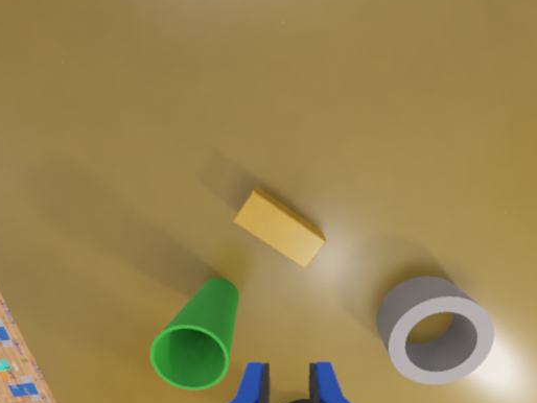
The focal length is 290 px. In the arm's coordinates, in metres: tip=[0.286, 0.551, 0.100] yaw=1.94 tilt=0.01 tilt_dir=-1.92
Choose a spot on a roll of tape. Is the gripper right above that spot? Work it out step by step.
Roll of tape: pixel (445, 349)
Spot straight below the gripper: (289, 237)
Gap right in the image ≈ 0.184 m
Gap up in the image ≈ -0.143 m
Image right, in the arm's axes = (cos(yaw), sin(yaw)) = (cos(1.94), sin(1.94)) = (-0.361, 0.933)
Image up, in the arm's axes = (-sin(yaw), cos(yaw)) = (-0.933, -0.361)
Move = gap right × image right + gap up × image up = 0.184 × (-0.361, 0.933) + (-0.143) × (-0.933, -0.361) = (0.067, 0.223) m
Target = tip + move = (0.286, 0.551) + (0.067, 0.223) = (0.353, 0.774) m
Length of the move = √(0.067² + 0.223²) = 0.233 m
Lined up (within 0.02 m)? 0.233 ≥ 0.02, so no
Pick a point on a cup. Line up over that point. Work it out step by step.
Cup: pixel (196, 349)
Spot straight below the gripper: (289, 237)
Gap right in the image ≈ -0.094 m
Gap up in the image ≈ -0.107 m
Image right, in the arm's axes = (cos(yaw), sin(yaw)) = (cos(1.94), sin(1.94)) = (-0.361, 0.933)
Image up, in the arm's axes = (-sin(yaw), cos(yaw)) = (-0.933, -0.361)
Move = gap right × image right + gap up × image up = -0.094 × (-0.361, 0.933) + (-0.107) × (-0.933, -0.361) = (0.134, -0.049) m
Target = tip + move = (0.286, 0.551) + (0.134, -0.049) = (0.420, 0.502) m
Length of the move = √(0.134² + (-0.049)²) = 0.143 m
Lined up already (within 0.02 m)? 0.143 ≥ 0.02, so no
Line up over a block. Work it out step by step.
Block: pixel (280, 228)
Spot straight below the gripper: (289, 237)
Gap right in the image ≈ -0.010 m
Gap up in the image ≈ 0.010 m
Image right, in the arm's axes = (cos(yaw), sin(yaw)) = (cos(1.94), sin(1.94)) = (-0.361, 0.933)
Image up, in the arm's axes = (-sin(yaw), cos(yaw)) = (-0.933, -0.361)
Move = gap right × image right + gap up × image up = -0.010 × (-0.361, 0.933) + 0.010 × (-0.933, -0.361) = (-0.006, -0.013) m
Target = tip + move = (0.286, 0.551) + (-0.006, -0.013) = (0.280, 0.538) m
Length of the move = √((-0.006)² + (-0.013)²) = 0.014 m
Lined up already (within 0.02 m)? 0.014 < 0.02, so yes
